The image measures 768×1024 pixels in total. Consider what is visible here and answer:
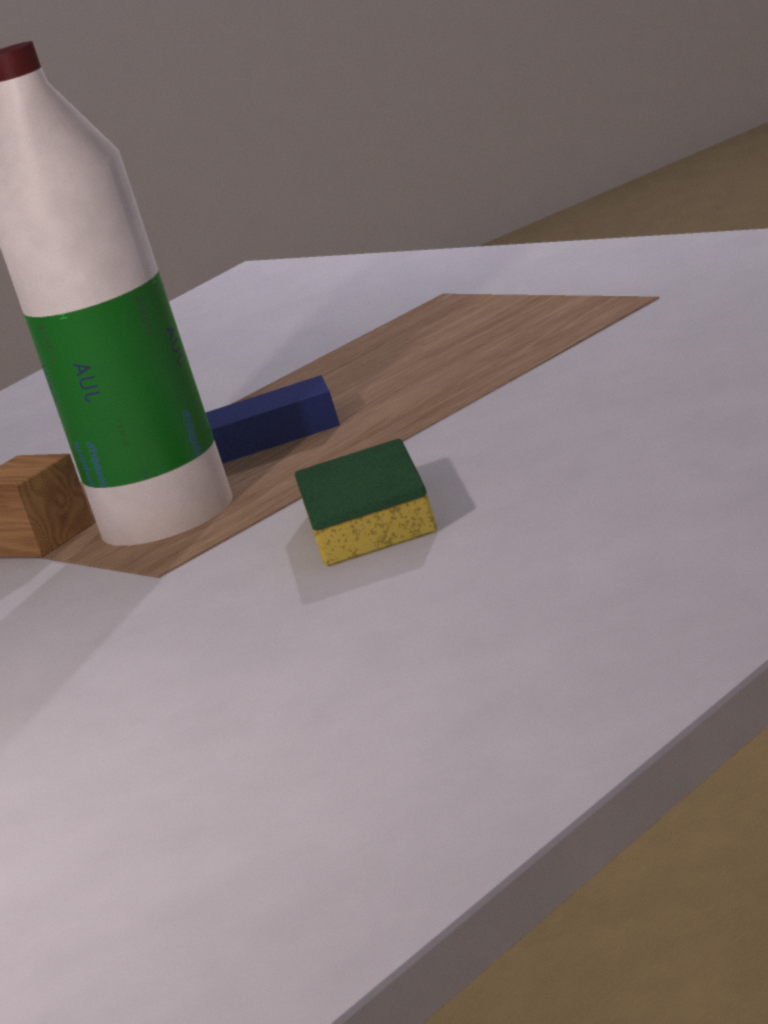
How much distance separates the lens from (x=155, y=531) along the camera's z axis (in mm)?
1605

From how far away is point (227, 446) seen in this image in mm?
1717

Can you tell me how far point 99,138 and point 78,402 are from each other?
16.2 cm

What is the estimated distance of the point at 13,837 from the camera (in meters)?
1.245

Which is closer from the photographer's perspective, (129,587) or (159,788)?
(159,788)

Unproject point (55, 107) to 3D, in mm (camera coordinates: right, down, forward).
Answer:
(-198, -243, 1546)

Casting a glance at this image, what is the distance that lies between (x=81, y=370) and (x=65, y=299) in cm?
4.6

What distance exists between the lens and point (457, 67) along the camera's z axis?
476.3 centimetres

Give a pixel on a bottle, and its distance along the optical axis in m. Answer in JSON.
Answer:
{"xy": [100, 316], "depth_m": 1.559}

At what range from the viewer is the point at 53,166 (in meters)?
1.534

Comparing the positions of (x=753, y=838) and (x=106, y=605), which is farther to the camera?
(x=753, y=838)

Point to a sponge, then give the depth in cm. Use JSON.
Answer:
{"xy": [365, 502], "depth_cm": 147.0}

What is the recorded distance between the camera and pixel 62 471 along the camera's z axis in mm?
1656

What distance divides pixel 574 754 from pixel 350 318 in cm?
88.2

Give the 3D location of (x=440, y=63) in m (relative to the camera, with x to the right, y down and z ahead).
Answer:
(0.104, -0.828, 4.745)

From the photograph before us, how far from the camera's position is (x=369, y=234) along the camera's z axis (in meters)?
4.732

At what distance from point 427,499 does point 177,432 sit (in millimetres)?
202

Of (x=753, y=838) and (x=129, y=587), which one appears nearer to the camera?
(x=129, y=587)

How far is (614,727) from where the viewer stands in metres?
1.166
